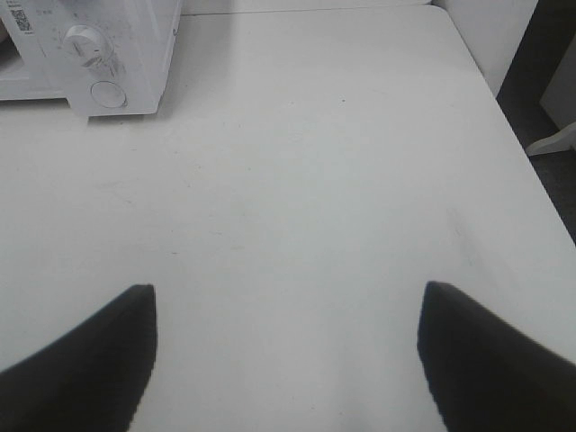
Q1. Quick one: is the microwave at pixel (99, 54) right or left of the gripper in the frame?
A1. Left

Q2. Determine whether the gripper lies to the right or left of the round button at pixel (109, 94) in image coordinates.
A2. Right

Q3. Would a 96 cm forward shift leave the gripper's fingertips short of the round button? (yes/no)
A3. No

